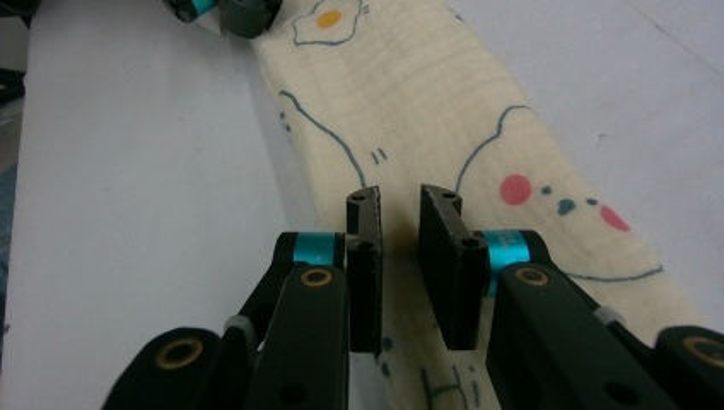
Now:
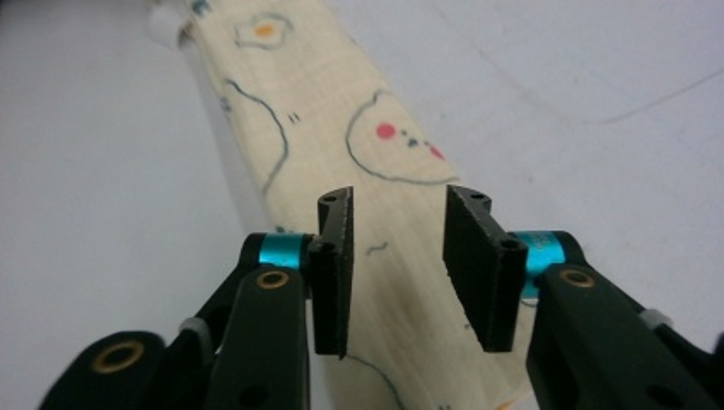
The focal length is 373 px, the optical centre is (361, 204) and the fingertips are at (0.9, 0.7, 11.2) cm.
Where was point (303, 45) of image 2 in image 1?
[383, 34]
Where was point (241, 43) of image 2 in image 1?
[300, 40]
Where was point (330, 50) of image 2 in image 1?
[425, 39]
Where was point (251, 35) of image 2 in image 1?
[312, 26]
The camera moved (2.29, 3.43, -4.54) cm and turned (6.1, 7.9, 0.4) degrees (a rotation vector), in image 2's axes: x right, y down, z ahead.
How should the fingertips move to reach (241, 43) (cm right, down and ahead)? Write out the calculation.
Match in image 1: (300, 40)
Lens distortion: small
Without the rotation = (300, 40) rotated by (-6.1, -7.9, -0.4) degrees = (248, 82)
Disparity in y = 82 - 43 = 39 px
Pixels from centre = 82 - 204 = -122 px
Depth = (focal length * move down - pixels from centre * move ahead) / disparity = (373 * 3.43 - (-122) * (-4.54)) / 39 = (1279.39 - 553.88) / 39 = 725.51 / 39 = 18.6 cm
Right of the camera = (x - centre x) * depth / focal length = (241 - 361) * 18.6 / 373 = -6.0 cm
Down from the camera = (y - centre y) * depth / focal length = (43 - 204) * 18.6 / 373 = -8.0 cm
From the fingertips = (right, down, depth) - fingertips = (-6.0, -8.0, 18.6) - (0.9, 0.7, 11.2) = (-6.9, -8.7, 7.4) cm
Between the fingers? no
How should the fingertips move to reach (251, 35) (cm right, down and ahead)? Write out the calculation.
Match in image 1: (312, 26)
Lens distortion: small
Without the rotation = (312, 26) rotated by (-6.1, -7.9, -0.4) degrees = (261, 69)
Disparity in y = 69 - 35 = 34 px
Pixels from centre = 69 - 204 = -135 px
Depth = (focal length * move down - pixels from centre * move ahead) / disparity = (373 * 3.43 - (-135) * (-4.54)) / 34 = (1279.39 - 612.9) / 34 = 666.49 / 34 = 19.6 cm
Right of the camera = (x - centre x) * depth / focal length = (251 - 361) * 19.6 / 373 = -5.8 cm
Down from the camera = (y - centre y) * depth / focal length = (35 - 204) * 19.6 / 373 = -8.9 cm
From the fingertips = (right, down, depth) - fingertips = (-5.8, -8.9, 19.6) - (0.9, 0.7, 11.2) = (-6.7, -9.6, 8.4) cm
Between the fingers? no
